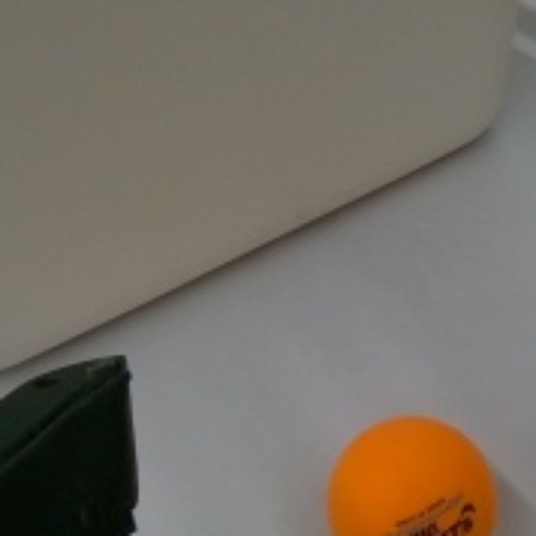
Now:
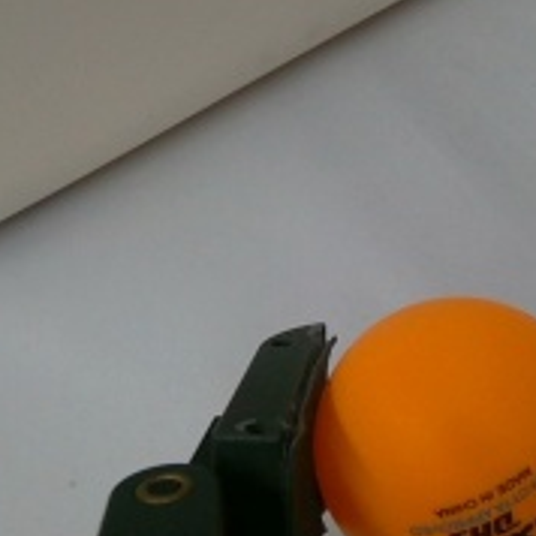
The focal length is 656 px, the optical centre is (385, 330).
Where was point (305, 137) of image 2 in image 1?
[289, 292]
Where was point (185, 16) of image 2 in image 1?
[207, 204]
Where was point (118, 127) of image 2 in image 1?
[142, 282]
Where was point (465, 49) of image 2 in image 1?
[415, 229]
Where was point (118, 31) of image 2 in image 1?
[159, 214]
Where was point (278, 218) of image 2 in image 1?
[266, 354]
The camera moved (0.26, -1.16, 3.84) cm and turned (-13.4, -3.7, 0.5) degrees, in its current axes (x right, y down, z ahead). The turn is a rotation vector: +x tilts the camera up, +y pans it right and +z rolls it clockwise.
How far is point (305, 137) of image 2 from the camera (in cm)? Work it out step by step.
Same point in image 1: (289, 292)
Lens distortion: small
Without the rotation = (289, 292) rotated by (13.4, 3.7, -0.5) degrees = (328, 135)
Parallax in x = 328 − 305 = 23 px
Pixels from centre = 328 − 385 = -57 px
Depth = (focal length × move right − pixels from centre × move ahead) ÷ parallax = (656 × 0.26 − (-57) × 3.84) ÷ 23 = (170.56 − (-218.88)) ÷ 23 = 389.44 ÷ 23 = 16.9 cm
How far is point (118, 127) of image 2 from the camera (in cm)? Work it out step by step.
Same point in image 1: (142, 282)
Lens distortion: small
Without the rotation = (142, 282) rotated by (13.4, 3.7, -0.5) degrees = (178, 127)
Parallax in x = 178 − 118 = 60 px
Pixels from centre = 178 − 385 = -207 px
Depth = (focal length × move right − pixels from centre × move ahead) ÷ parallax = (656 × 0.26 − (-207) × 3.84) ÷ 60 = (170.56 − (-794.88)) ÷ 60 = 965.44 ÷ 60 = 16.1 cm
